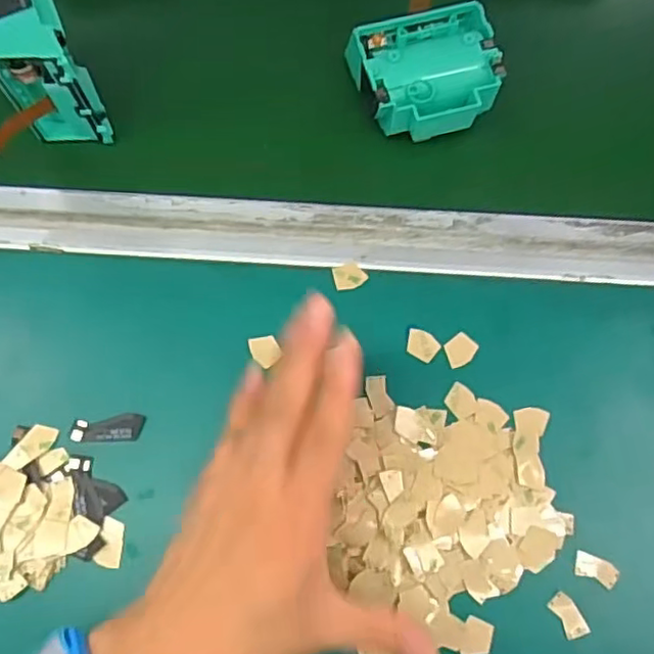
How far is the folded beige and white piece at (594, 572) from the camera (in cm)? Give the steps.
Edge pixels: (575, 561), (618, 579)
Real span ≈ 2.2 cm
Span in the image = √((618 - 575)² + (579 - 561)²) = 47 px
Focal length ≈ 650 px
Depth = focal length × real span / span in the image = 650 × 2.2 / 47 = 30.4 cm
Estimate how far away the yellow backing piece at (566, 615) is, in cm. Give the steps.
Edge pixels: (555, 594), (582, 637)
Real span ≈ 2.4 cm
Span in the image = √((582 - 555)² + (637 - 594)²) = 51 px
Depth = focal length × real span / span in the image = 650 × 2.4 / 51 = 30.6 cm
